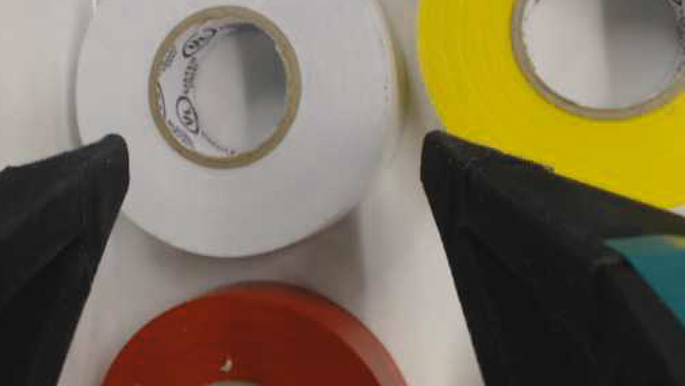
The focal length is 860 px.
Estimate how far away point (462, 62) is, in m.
0.17
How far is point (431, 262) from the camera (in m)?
0.19
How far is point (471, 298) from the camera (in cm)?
13.6
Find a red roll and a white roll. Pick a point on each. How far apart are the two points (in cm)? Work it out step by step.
Red roll: pixel (280, 339), depth ~ 18.6 cm
White roll: pixel (256, 152), depth ~ 18.5 cm
Offset in the image plane ~ 4.1 cm
Depth offset = 18.6 - 18.5 = 0.1 cm
Straight-line distance = sqrt(offset in the image plane**2 + depth offset**2) = sqrt(4.1**2 + 0.1**2) = 4.1 cm
